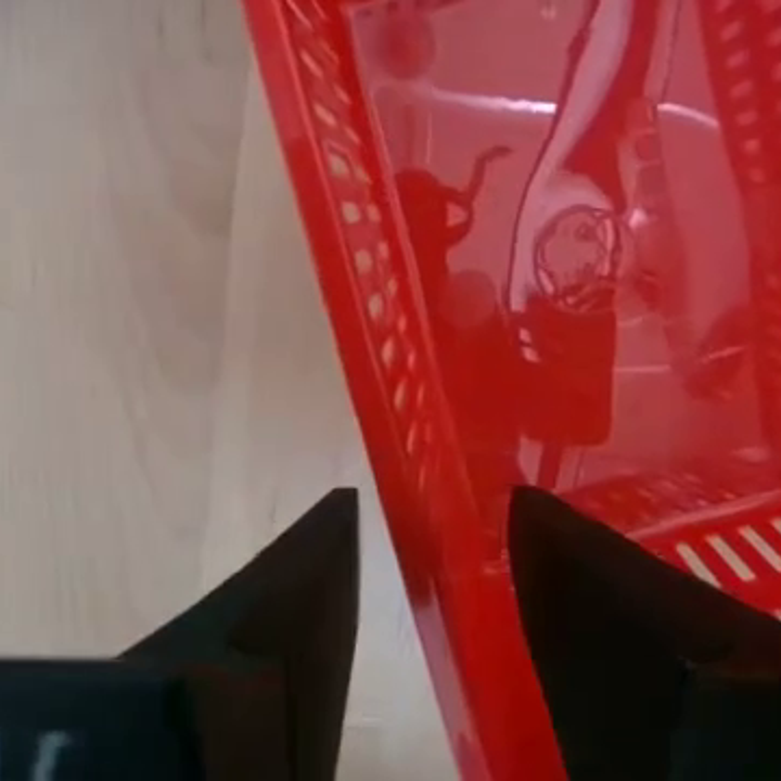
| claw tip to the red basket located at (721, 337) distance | 75 mm |
